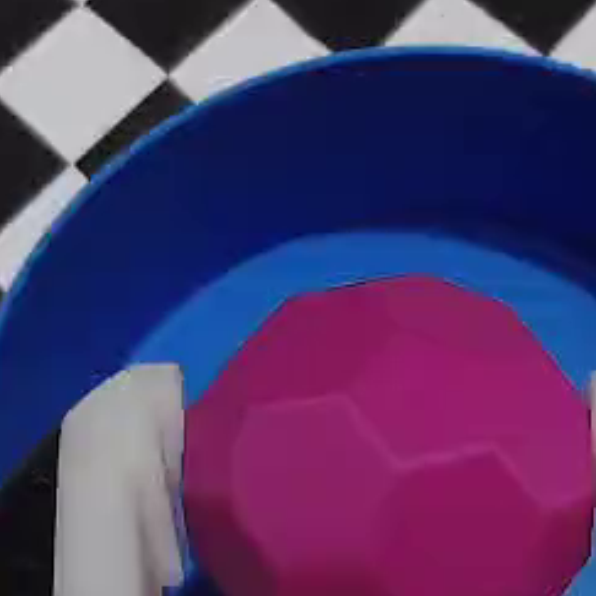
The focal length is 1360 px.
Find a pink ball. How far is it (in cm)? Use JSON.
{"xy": [391, 469], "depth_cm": 10.3}
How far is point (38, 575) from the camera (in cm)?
9.2
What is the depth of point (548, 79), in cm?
15.4
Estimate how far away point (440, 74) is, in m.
0.156
